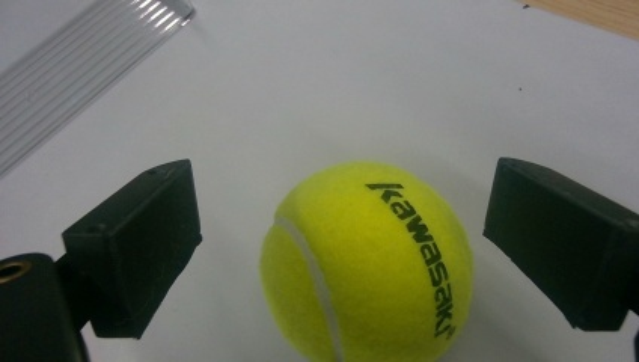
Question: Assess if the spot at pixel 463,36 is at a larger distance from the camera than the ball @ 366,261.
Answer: Yes.

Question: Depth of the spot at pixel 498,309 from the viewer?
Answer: ~125 mm.

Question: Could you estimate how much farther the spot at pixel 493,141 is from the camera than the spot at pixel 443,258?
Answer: ~70 mm.

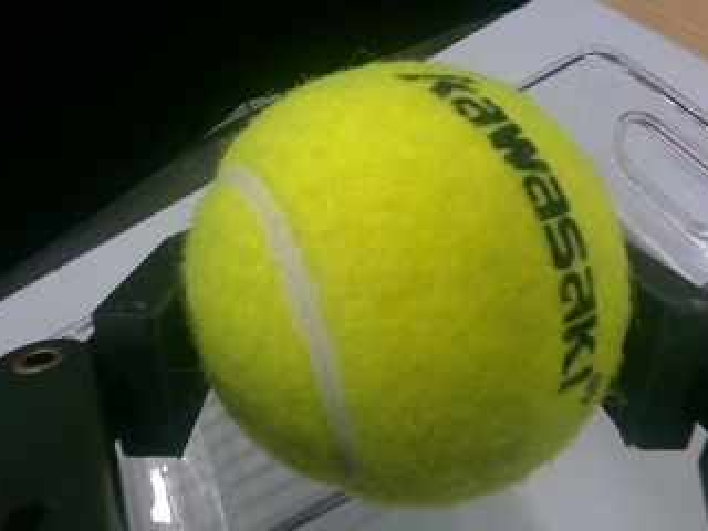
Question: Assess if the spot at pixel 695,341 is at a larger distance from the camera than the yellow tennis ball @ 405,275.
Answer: Yes.

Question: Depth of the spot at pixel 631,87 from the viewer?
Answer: ~177 mm.

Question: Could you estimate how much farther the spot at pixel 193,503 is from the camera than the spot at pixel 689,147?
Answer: ~37 mm.

